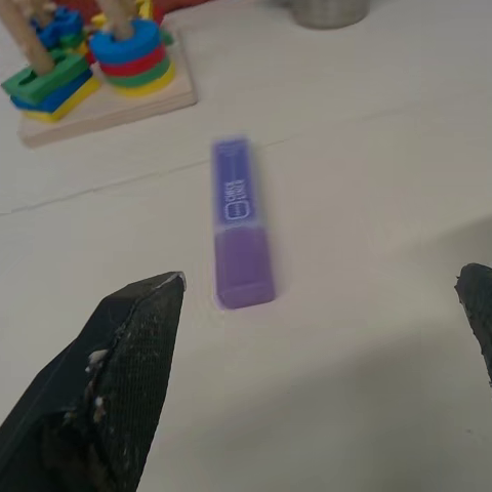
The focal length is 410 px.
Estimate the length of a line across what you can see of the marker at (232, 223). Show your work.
True size ≈ 2.4 cm
Opposite edges: (215, 226), (261, 219)
Size in the image = √((261 − 215)² + (226 − 219)²) = 47 px
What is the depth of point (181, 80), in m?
0.299
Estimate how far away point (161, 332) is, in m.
0.084
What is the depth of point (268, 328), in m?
0.177
